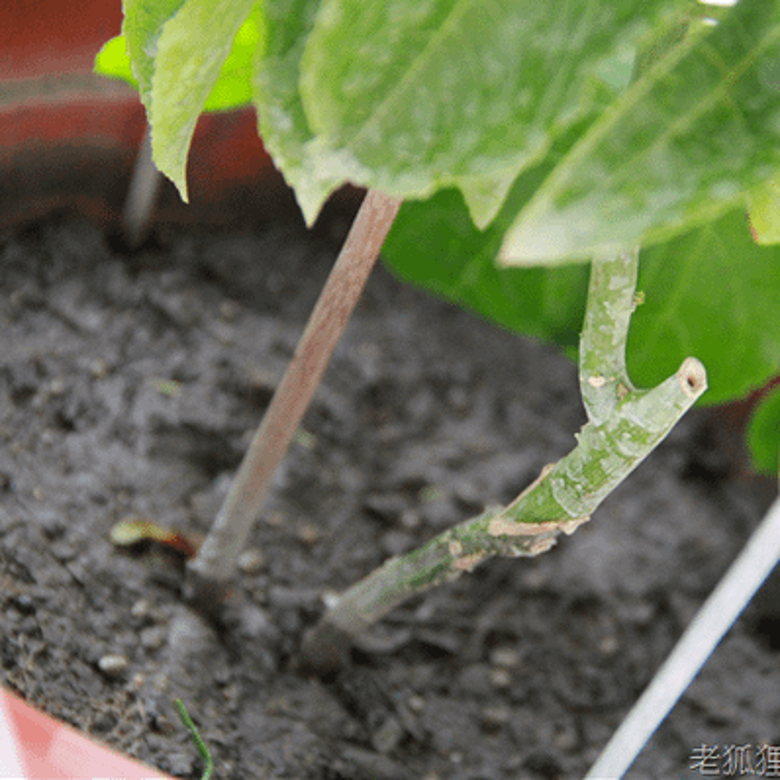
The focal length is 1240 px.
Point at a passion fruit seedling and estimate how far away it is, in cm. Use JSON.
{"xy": [553, 487], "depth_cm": 22.5}
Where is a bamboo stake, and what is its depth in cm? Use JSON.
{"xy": [291, 402], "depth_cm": 25.0}
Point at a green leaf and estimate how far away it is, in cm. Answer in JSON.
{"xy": [673, 285], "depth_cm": 30.7}
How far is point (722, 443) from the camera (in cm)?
39.6
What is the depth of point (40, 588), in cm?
25.4
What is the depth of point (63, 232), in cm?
33.4
